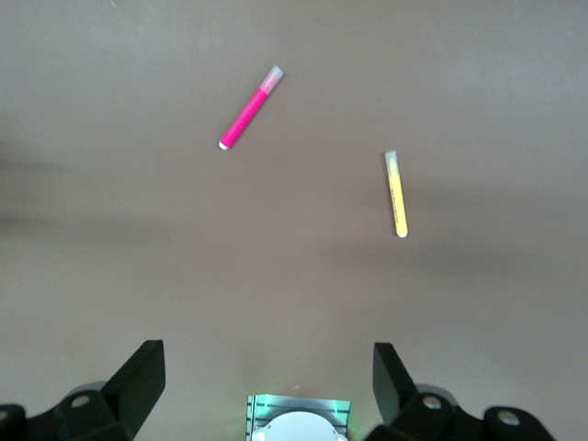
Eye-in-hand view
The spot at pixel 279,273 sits 581 millimeters from the camera.
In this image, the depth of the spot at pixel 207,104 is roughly 494 millimeters.
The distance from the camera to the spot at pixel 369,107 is 492 millimeters.
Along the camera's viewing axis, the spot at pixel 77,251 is 573 millimeters out.
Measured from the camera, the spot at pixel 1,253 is 576 millimeters away.
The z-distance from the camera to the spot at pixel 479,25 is 455 millimeters.
